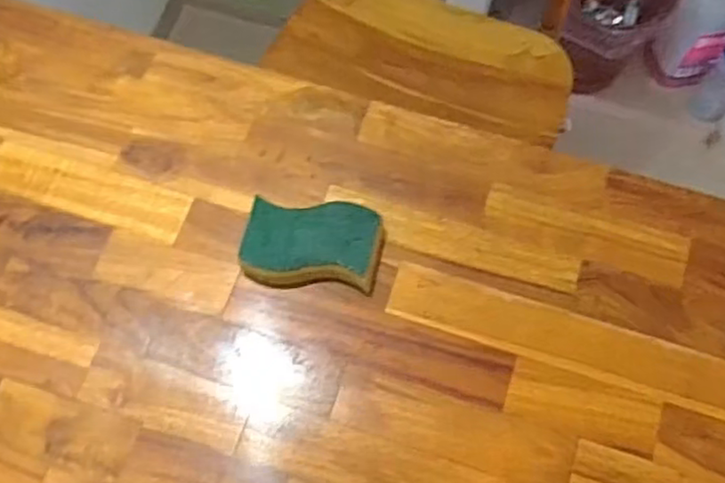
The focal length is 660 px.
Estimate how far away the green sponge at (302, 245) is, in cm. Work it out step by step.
Endpoints: (240, 240), (382, 249)
Physical span ~ 11.9 cm
Apparent span = sqrt((382 - 240)**2 + (249 - 240)**2) = 142 px
Depth = focal length * physical span / apparent span = 660 * 11.9 / 142 = 55.3 cm
